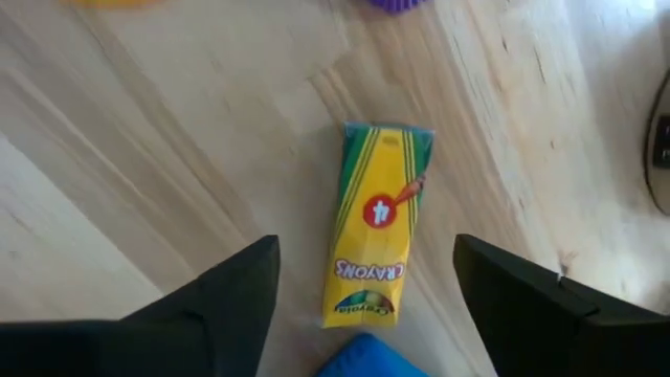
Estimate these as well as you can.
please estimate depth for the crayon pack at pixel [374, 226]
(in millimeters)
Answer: 143
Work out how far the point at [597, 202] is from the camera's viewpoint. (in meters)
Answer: 0.190
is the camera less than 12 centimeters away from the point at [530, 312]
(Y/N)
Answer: Y
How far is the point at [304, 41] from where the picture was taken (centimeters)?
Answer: 13.2
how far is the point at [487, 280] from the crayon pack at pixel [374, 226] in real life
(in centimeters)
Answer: 6.2
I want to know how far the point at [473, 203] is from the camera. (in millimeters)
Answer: 172
